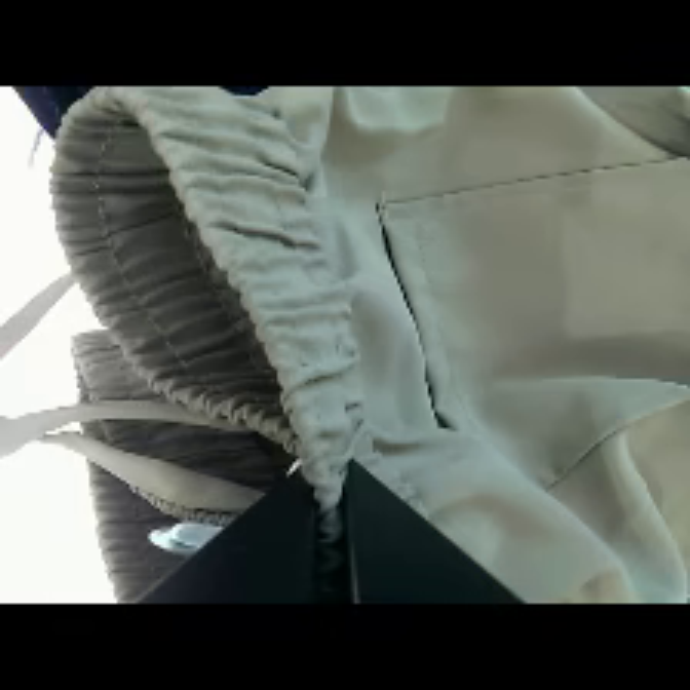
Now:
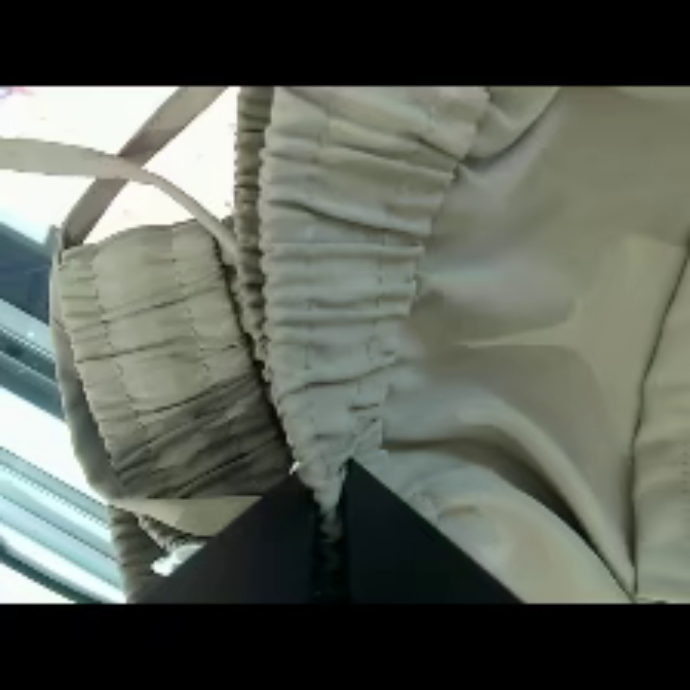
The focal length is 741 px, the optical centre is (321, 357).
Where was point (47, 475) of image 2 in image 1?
out of view
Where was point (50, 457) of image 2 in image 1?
out of view
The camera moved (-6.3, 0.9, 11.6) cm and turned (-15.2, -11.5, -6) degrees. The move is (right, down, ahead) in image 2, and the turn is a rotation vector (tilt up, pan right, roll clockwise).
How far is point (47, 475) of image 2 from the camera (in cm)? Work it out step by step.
Match in image 1: out of view, so can't triangulate
Depth ~ 32.0 cm
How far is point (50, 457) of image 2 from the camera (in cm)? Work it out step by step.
Match in image 1: out of view, so can't triangulate
Depth ~ 31.7 cm
